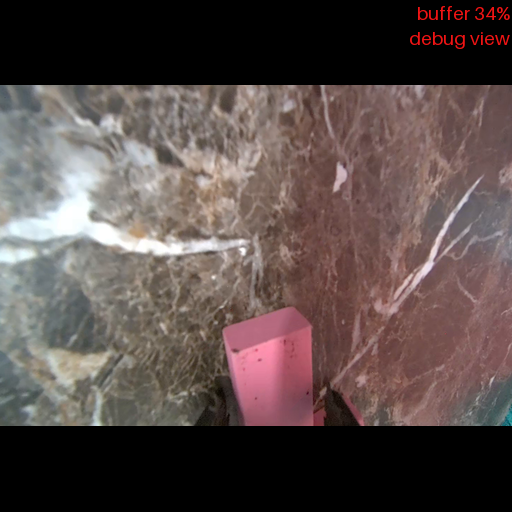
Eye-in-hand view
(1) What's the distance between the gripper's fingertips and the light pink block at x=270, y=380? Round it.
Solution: 3 centimeters
